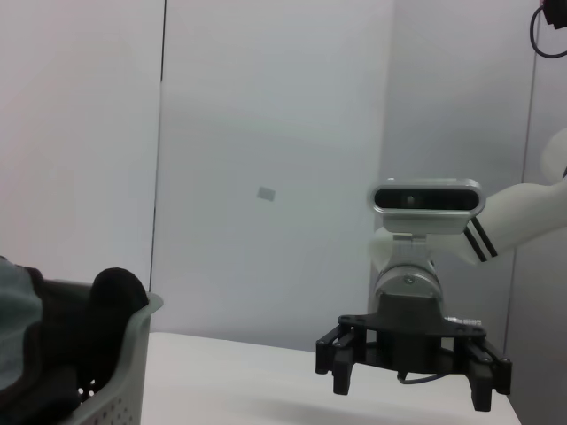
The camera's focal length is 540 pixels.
Compute the depth of the spot at column 438, row 41 in camera coordinates.
(1) 2.13 m
(2) 1.46 m
2
the depth at the spot at column 368, row 50?
(1) 0.55 m
(2) 1.66 m
(3) 0.96 m
3
How far is the spot at column 559, row 304 from the spot at column 368, row 50?
(1) 0.29 m
(2) 0.54 m
(3) 0.98 m
3
Using depth, how far is the spot at column 438, row 41 from the spot at column 529, row 268?
(1) 0.67 m
(2) 0.32 m
(3) 0.15 m
1
